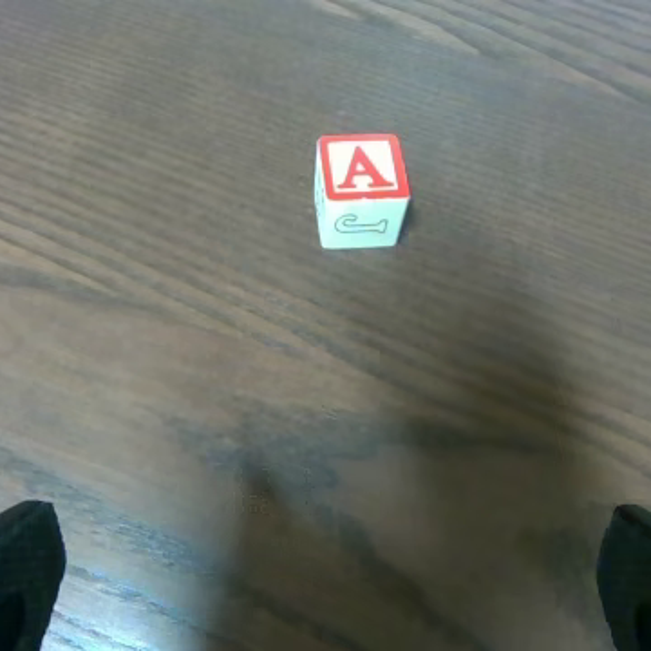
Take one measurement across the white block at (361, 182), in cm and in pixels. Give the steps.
Real size ≈ 4.0 cm
Endpoints: (359, 134), (364, 246)
Apparent size = √((364 − 359)² + (246 − 134)²) = 112 px
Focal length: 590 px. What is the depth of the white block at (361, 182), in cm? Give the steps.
Depth = focal length × real size / apparent size = 590 × 4.0 / 112 = 21.1 cm
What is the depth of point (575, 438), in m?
0.200
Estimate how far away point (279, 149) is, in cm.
24.6
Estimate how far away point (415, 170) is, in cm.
24.7
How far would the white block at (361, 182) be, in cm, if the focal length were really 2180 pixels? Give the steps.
Depth = focal length × real size / apparent size = 2180 × 4.0 / 112 = 77.9 cm
